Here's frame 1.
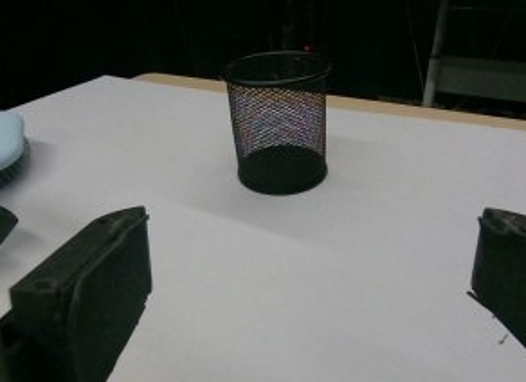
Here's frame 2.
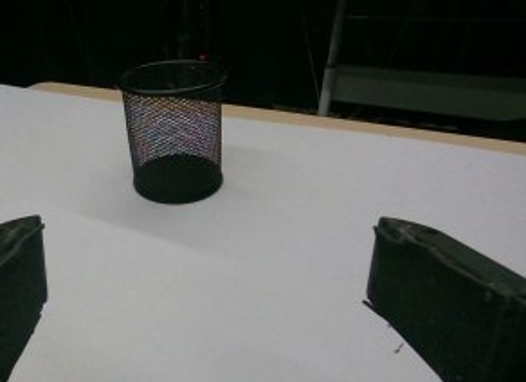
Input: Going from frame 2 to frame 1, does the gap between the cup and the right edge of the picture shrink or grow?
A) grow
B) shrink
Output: B
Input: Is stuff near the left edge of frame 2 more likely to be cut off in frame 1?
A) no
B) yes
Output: A
